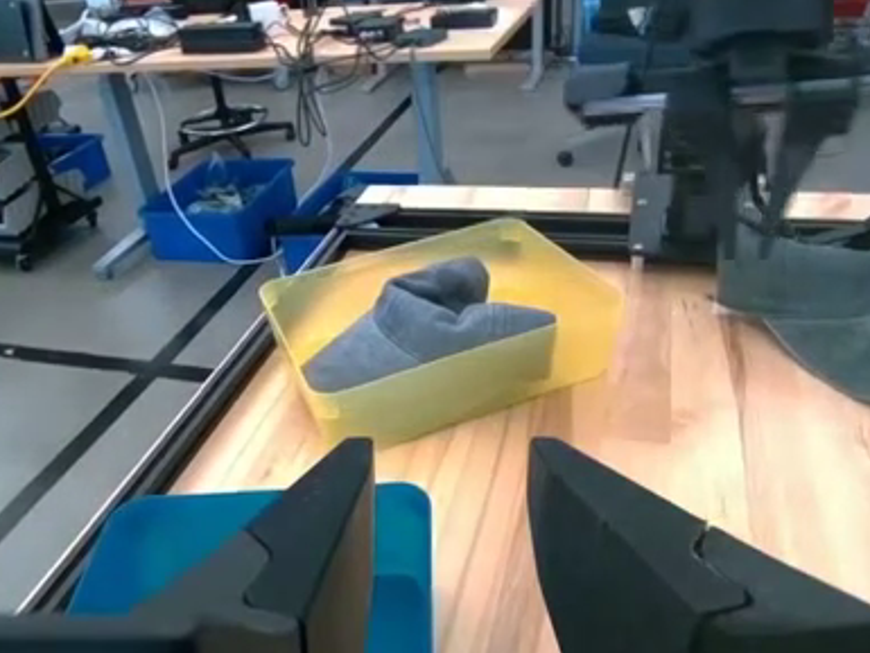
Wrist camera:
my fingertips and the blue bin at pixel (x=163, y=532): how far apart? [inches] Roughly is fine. About 14 inches
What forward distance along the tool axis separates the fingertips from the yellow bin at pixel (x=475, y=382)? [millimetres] About 397 millimetres
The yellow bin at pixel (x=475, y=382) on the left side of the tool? No
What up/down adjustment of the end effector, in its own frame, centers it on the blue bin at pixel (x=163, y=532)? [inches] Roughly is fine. Down 8 inches
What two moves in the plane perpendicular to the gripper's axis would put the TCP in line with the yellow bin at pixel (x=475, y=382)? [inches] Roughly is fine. Right 2 inches, down 6 inches
